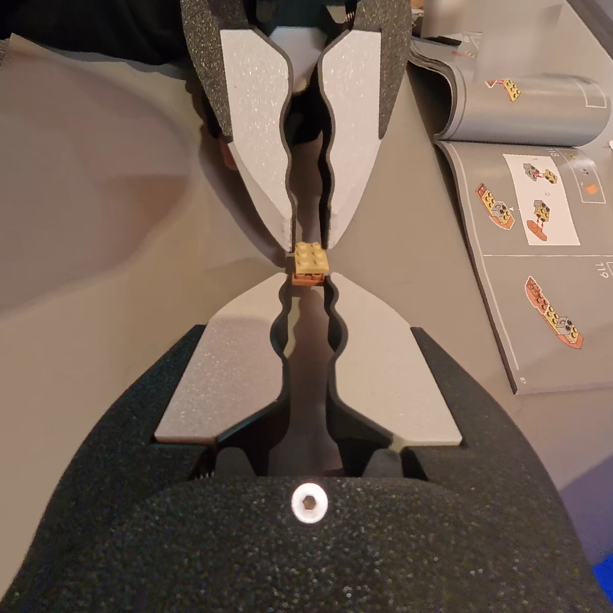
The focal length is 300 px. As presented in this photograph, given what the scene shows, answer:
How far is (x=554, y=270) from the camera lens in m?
0.200

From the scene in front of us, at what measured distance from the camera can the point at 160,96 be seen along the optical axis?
211mm

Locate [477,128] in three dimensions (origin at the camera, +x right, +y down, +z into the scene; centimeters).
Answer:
(12.6, -13.3, 21.5)

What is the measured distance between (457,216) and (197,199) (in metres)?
0.177

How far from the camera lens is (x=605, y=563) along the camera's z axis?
0.466 ft

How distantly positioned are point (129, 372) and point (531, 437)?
21.1 centimetres

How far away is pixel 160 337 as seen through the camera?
0.154m

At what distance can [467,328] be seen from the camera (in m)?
0.179

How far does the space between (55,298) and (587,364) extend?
0.303m

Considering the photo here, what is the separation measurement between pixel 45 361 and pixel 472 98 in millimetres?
302

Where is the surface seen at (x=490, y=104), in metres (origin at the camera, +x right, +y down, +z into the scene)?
(0.130, -0.145, 0.206)

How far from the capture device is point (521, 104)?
0.688 feet

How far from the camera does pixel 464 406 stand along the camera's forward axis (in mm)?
71

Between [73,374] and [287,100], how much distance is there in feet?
0.522

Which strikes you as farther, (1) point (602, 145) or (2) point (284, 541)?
(1) point (602, 145)

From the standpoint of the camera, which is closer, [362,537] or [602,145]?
[362,537]

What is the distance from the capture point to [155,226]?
17.6 cm

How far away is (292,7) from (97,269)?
0.510ft

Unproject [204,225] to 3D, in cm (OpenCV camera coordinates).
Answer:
(-6.2, -5.0, 18.0)

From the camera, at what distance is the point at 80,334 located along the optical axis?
0.150m
